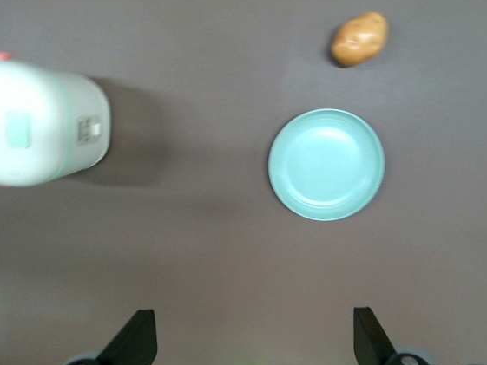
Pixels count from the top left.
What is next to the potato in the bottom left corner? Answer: The potato is at the top right.
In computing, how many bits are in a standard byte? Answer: Eight
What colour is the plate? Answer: Light turquoise
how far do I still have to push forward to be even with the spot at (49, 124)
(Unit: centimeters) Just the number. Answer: 28.3
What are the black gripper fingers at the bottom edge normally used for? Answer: Grasping and holding objects
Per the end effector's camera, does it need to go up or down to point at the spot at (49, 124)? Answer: up
